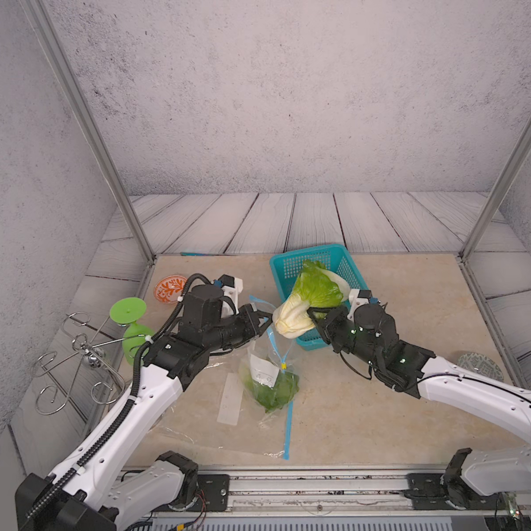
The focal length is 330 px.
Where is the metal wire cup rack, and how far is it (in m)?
(88, 347), 0.646 m
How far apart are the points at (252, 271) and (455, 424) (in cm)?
76.1
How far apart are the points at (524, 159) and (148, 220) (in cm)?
118.9
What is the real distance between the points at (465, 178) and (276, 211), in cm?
60.5
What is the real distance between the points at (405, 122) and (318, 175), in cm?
27.8
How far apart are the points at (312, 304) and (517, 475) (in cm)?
46.4
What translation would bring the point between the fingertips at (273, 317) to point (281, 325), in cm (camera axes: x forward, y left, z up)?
-3.3, -1.9, -1.2
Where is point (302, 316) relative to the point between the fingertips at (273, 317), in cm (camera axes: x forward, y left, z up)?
-1.0, -6.4, 0.4
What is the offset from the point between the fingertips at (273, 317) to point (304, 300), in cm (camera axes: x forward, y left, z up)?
1.8, -7.0, 3.8
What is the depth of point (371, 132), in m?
0.94
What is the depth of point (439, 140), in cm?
95.1
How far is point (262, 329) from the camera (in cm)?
68.9
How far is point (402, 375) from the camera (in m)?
0.57
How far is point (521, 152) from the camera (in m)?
0.94
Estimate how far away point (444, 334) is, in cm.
103.5
